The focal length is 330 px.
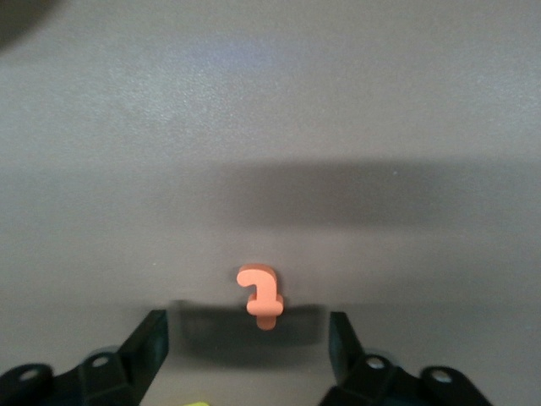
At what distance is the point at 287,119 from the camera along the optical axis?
0.14 meters

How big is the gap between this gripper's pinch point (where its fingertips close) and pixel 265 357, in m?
0.02

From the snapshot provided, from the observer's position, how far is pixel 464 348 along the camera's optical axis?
0.519 feet

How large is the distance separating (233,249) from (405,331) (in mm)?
92

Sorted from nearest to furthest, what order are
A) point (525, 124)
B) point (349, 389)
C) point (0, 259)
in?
point (349, 389) → point (525, 124) → point (0, 259)

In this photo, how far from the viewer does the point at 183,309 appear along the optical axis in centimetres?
16.1

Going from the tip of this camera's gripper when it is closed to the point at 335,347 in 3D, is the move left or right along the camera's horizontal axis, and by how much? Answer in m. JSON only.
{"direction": "right", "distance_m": 0.037}

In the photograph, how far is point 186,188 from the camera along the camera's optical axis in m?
0.15

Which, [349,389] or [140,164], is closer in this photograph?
[349,389]

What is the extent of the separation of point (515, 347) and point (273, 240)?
128 millimetres

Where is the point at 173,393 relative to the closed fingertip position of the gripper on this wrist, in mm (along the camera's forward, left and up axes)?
(6, 41, -40)

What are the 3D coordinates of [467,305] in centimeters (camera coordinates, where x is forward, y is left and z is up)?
(15.4, -9.3, -4.8)

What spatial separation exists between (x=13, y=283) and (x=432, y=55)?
0.22 metres

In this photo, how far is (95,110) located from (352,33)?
117 mm

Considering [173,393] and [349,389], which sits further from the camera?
[173,393]

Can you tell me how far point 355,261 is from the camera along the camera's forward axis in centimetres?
15.3

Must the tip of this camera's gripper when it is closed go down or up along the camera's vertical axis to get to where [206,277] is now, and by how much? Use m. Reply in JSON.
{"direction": "up", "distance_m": 0.024}

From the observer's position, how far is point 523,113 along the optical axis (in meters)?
0.14

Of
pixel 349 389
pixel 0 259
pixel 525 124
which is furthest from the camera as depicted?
pixel 0 259

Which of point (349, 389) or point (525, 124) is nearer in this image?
point (349, 389)

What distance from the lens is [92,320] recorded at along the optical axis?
0.17 m

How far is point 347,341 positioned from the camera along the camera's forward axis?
4.84 inches

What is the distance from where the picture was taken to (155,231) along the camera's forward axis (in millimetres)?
155

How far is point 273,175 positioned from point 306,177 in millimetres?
15

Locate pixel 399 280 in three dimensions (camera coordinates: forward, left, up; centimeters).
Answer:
(15.4, -6.0, -3.6)

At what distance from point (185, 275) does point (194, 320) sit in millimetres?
24

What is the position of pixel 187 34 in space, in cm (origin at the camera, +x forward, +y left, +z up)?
(13.9, 3.7, 7.3)
